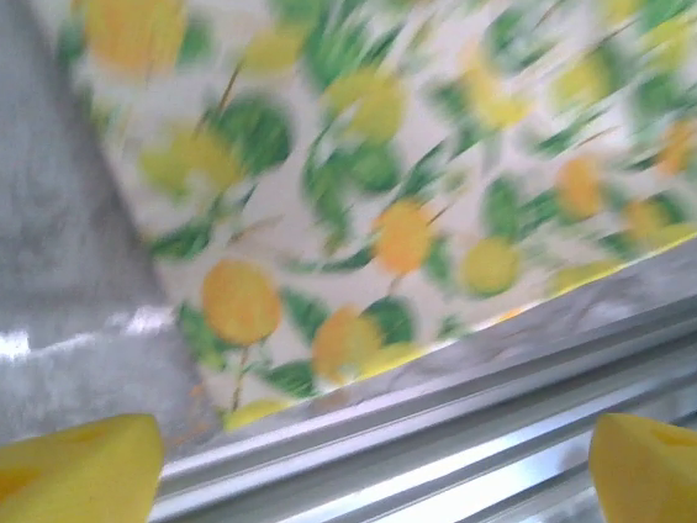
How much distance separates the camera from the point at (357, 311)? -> 16 centimetres.
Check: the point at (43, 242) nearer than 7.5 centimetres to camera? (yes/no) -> No.
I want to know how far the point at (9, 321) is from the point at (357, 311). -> 10 centimetres.
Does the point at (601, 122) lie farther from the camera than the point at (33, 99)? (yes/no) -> Yes.
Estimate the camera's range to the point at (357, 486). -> 18 centimetres.
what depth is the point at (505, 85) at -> 16 centimetres.
